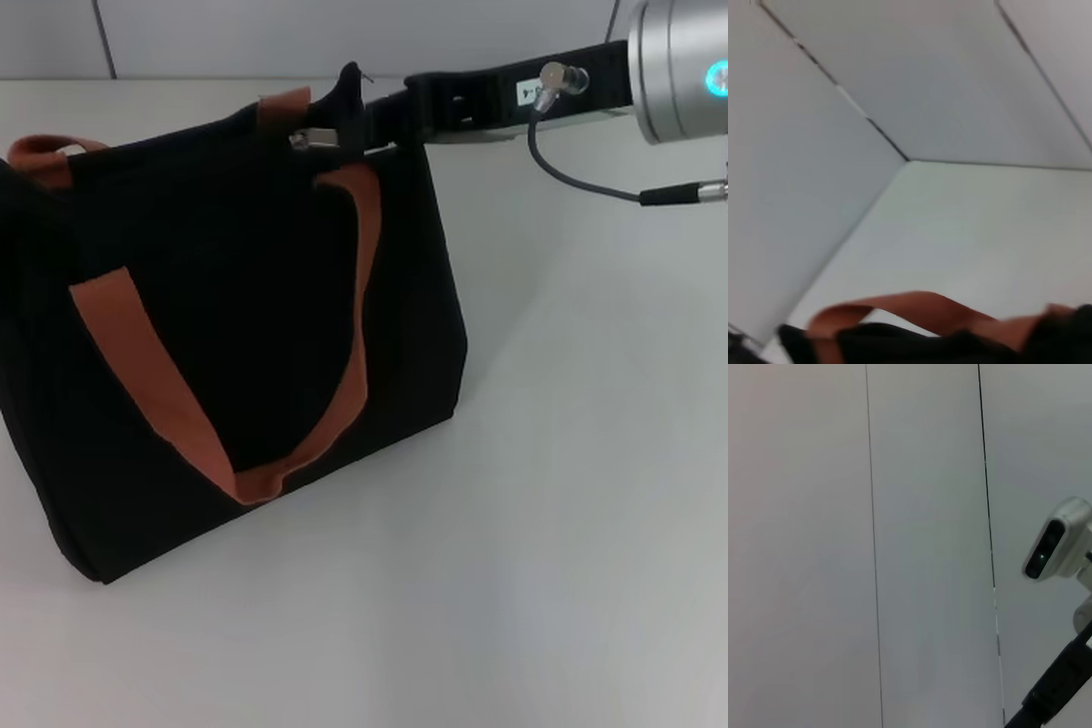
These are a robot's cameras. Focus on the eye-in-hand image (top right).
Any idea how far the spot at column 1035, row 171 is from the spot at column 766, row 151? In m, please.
0.406
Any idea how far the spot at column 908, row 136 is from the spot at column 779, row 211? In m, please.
0.243
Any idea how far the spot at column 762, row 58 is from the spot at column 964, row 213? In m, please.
0.383
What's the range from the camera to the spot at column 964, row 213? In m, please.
0.635
